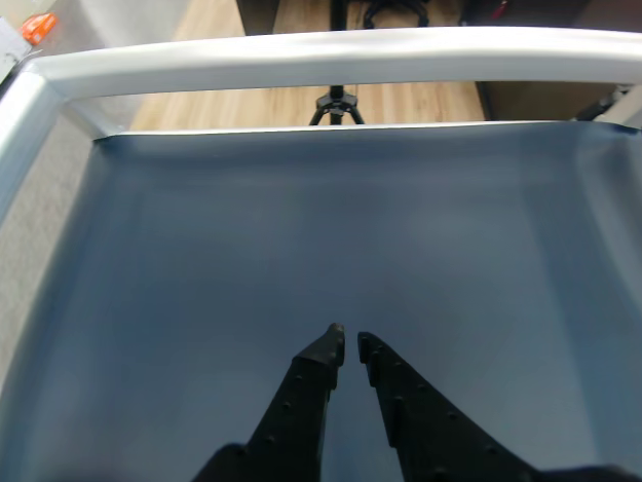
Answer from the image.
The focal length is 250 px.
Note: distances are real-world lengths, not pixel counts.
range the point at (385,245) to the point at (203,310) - 0.183 meters
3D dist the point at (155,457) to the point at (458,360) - 0.260 meters
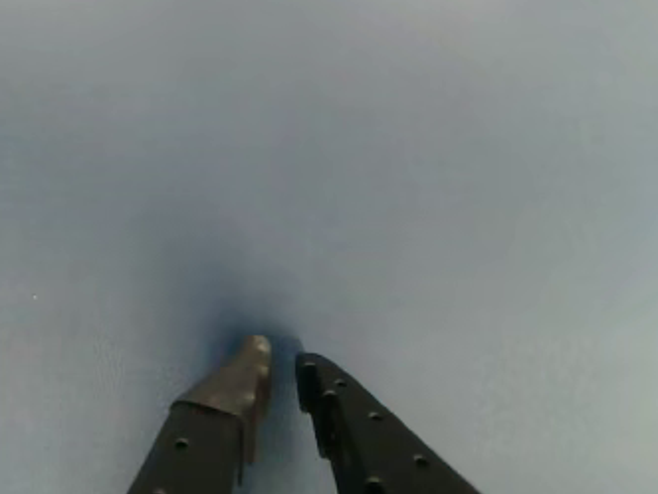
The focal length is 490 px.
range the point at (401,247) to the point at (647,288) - 0.063 meters
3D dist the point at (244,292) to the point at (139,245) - 0.028 meters
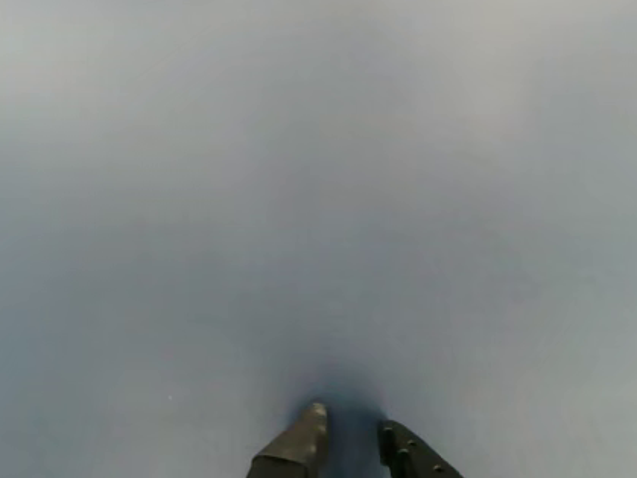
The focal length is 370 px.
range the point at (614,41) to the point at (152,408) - 0.194 meters
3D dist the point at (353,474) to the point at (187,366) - 0.062 meters
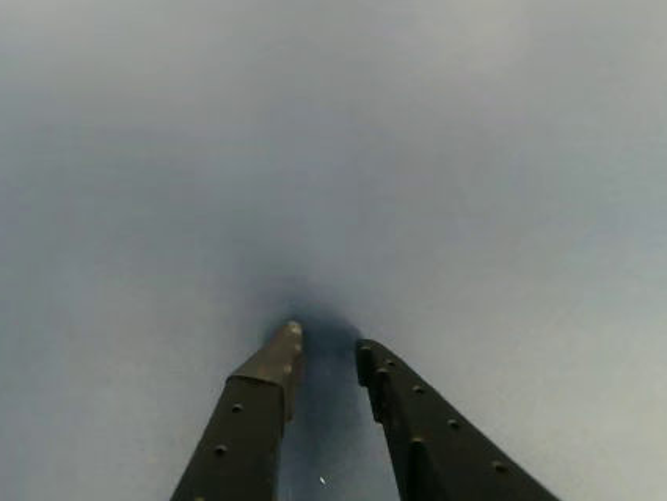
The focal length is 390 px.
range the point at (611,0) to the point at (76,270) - 0.187 meters
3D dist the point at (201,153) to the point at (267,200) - 0.025 meters
